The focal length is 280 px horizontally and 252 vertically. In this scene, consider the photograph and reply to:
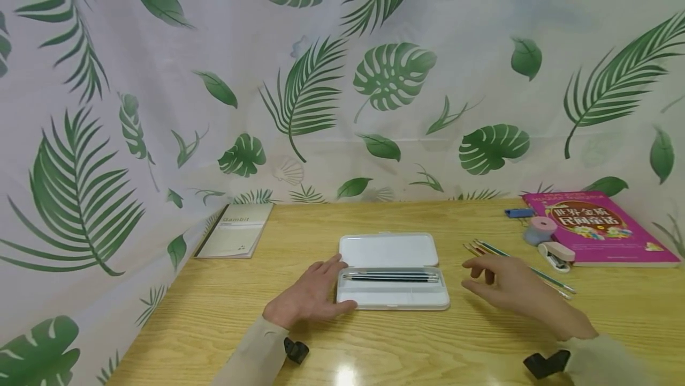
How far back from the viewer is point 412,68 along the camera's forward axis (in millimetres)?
502

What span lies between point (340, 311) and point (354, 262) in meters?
0.131

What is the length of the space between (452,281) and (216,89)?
1.958 ft

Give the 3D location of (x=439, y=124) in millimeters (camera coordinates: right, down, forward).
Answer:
(218, -155, 570)

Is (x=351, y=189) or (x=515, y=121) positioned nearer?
(x=515, y=121)

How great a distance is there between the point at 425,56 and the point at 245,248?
1.900 ft

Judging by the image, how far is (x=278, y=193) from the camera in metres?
0.772

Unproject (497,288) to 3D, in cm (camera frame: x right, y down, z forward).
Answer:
(24.9, 16.1, 42.0)

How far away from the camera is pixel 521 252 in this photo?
0.571m

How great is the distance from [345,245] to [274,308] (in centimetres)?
22.2

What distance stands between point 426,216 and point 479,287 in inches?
10.85

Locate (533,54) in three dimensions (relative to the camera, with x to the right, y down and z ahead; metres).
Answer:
(0.338, -0.257, 0.468)

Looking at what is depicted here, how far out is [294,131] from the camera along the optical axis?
2.016 ft

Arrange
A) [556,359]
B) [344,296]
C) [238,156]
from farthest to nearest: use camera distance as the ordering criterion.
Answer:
[238,156] > [344,296] > [556,359]

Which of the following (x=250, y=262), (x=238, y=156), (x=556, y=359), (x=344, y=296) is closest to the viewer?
(x=556, y=359)

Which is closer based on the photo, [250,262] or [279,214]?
[250,262]

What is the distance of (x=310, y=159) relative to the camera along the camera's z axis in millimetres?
669

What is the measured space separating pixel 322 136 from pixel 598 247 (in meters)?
0.616

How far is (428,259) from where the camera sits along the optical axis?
21.90 inches

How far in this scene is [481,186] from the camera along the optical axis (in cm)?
69.2

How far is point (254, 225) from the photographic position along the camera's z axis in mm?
733

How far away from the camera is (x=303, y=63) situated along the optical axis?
1.682ft

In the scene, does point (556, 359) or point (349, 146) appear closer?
point (556, 359)
